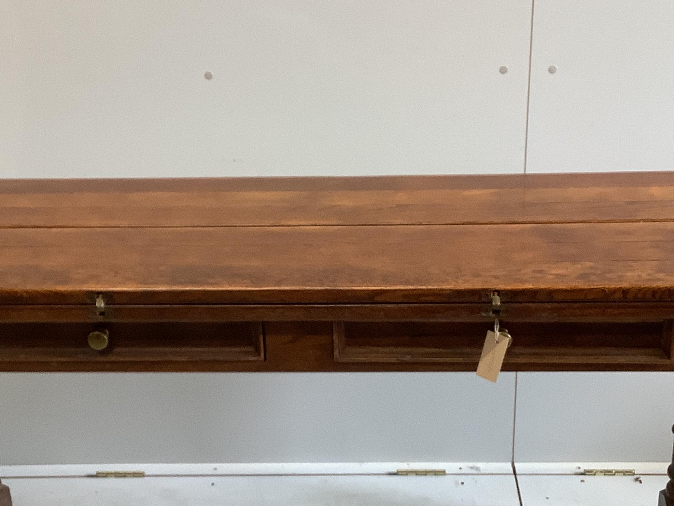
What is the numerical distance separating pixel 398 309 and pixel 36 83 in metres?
1.27

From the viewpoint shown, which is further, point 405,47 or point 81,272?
point 405,47

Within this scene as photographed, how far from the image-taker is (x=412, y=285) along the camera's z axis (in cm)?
166

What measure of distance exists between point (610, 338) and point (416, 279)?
36 cm

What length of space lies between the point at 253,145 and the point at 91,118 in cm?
39

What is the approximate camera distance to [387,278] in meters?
1.69

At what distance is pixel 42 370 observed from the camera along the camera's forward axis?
1850 mm

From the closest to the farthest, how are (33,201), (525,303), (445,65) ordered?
1. (525,303)
2. (33,201)
3. (445,65)

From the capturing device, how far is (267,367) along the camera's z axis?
1808 mm

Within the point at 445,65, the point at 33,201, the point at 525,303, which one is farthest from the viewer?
the point at 445,65

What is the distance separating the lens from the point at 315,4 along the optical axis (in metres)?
2.45

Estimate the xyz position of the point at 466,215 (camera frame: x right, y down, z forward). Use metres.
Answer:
(0.24, -0.07, 1.98)

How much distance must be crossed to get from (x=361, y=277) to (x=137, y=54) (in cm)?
106

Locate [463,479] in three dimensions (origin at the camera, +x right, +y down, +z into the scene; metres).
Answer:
(0.33, 0.60, 2.77)

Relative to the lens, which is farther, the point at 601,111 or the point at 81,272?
the point at 601,111

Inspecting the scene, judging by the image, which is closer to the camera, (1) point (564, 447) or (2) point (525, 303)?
(2) point (525, 303)

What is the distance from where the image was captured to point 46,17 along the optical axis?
2460 millimetres

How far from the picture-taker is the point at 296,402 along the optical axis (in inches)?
109

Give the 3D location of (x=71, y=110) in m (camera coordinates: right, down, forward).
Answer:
(-0.64, -0.34, 2.53)

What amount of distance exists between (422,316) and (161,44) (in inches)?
44.8

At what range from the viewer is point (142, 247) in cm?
185

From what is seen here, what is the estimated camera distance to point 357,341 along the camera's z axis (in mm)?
1781

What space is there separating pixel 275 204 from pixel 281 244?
0.23 m
